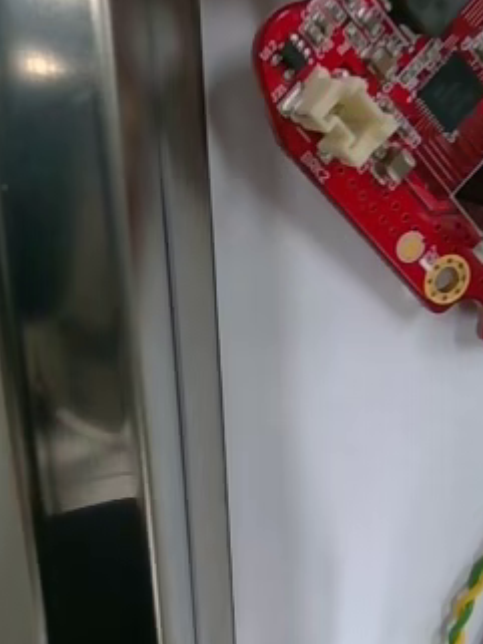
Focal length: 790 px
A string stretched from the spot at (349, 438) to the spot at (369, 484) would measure 8 mm.
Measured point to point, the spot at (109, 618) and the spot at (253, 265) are 45 mm apart.
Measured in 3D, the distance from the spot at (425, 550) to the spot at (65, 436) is 66 mm.
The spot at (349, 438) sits 105 mm from the camera.
